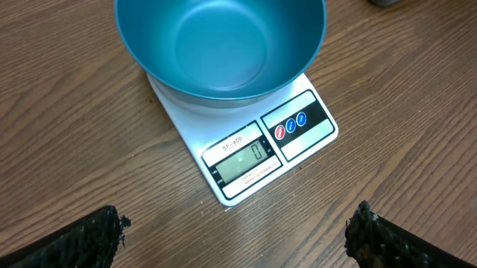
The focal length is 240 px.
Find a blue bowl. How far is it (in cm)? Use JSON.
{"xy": [226, 49], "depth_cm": 24.9}
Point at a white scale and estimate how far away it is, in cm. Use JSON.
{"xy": [249, 141], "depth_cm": 24.8}
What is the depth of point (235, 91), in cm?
23.8
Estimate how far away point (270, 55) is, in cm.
24.7
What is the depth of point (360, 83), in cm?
30.1
